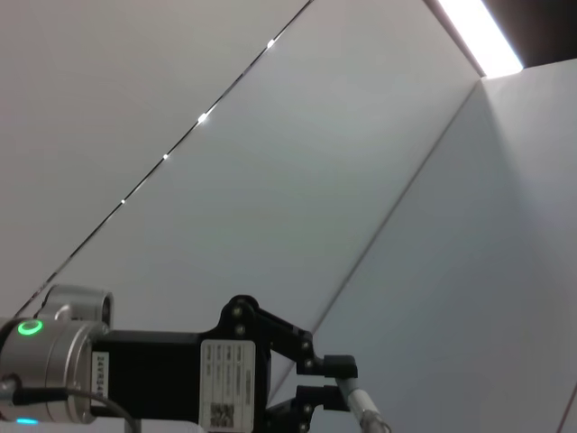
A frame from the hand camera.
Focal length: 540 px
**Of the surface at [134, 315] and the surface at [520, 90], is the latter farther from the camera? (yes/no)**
yes

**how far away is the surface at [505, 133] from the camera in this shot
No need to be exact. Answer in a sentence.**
The camera is 946 millimetres from the surface at [505, 133].

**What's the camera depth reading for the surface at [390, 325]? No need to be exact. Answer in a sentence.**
It's 784 millimetres away.

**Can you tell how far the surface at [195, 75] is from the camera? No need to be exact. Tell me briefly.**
Maybe 837 millimetres.

